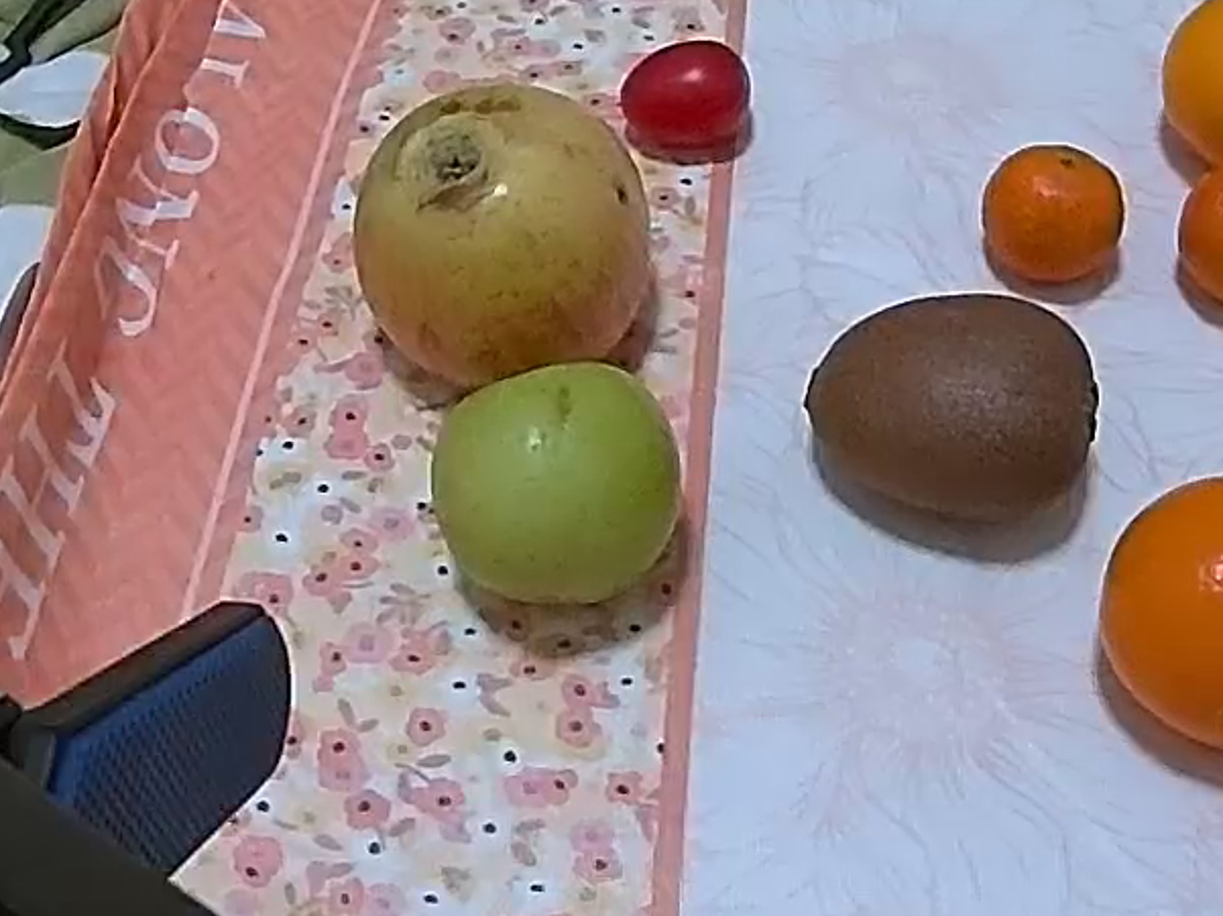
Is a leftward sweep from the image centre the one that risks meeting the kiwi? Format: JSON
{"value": "no"}
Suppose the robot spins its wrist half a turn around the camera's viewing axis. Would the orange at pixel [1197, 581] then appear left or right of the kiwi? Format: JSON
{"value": "left"}
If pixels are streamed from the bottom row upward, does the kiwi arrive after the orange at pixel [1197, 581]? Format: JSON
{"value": "yes"}
